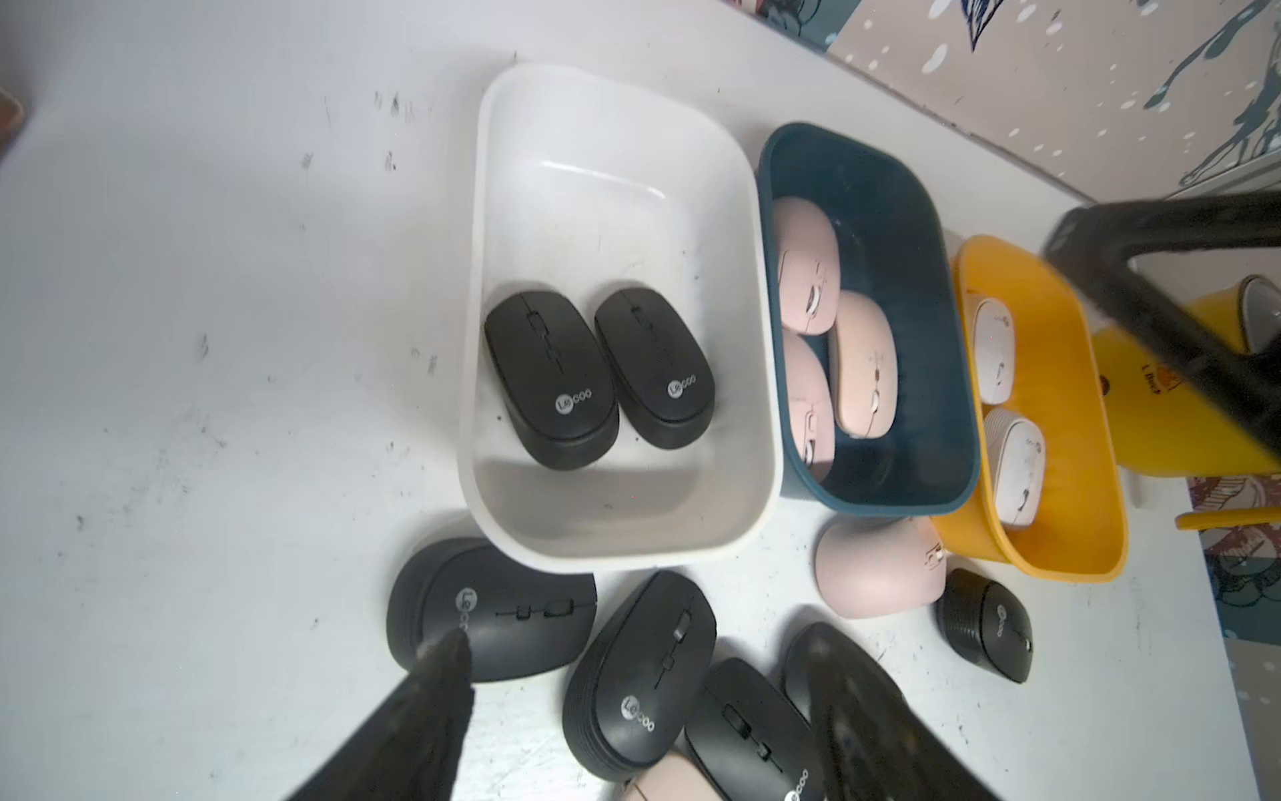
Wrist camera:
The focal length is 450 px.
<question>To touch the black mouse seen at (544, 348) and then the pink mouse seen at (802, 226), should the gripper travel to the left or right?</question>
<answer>right</answer>
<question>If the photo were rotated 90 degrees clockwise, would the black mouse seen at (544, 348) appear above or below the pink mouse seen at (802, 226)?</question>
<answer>above</answer>
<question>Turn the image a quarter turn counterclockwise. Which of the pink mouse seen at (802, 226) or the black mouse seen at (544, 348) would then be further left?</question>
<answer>the pink mouse</answer>
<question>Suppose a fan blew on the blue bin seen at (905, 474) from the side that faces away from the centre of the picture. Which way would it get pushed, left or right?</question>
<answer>left</answer>
